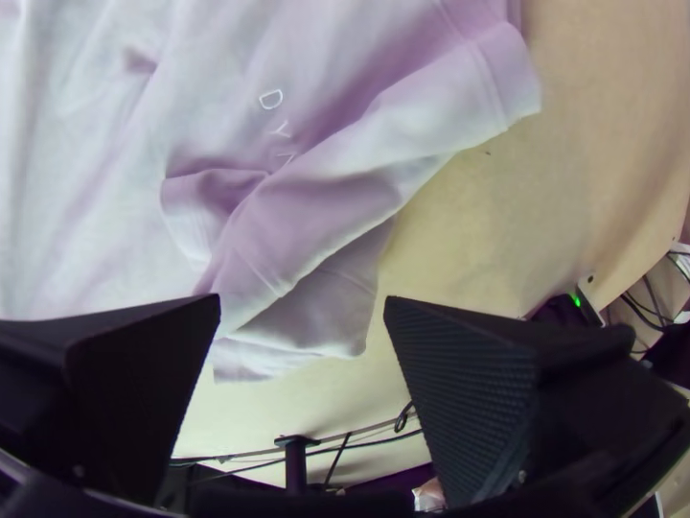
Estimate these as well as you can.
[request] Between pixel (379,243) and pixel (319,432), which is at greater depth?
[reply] pixel (319,432)
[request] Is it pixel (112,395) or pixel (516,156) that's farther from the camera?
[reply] pixel (516,156)
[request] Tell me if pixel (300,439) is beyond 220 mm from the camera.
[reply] yes
